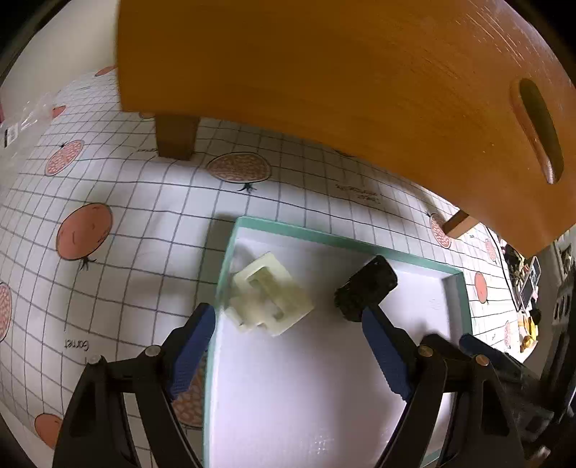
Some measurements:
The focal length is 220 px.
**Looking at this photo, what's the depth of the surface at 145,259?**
About 0.156 m.

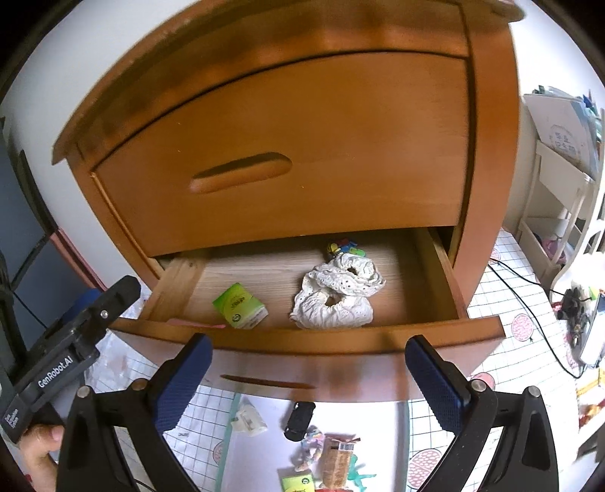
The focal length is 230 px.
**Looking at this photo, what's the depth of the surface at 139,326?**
About 0.195 m.

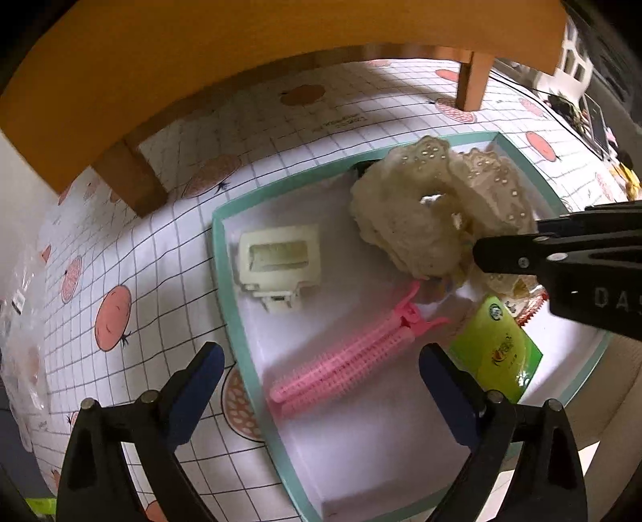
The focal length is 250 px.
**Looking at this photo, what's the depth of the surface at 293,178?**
About 0.175 m.

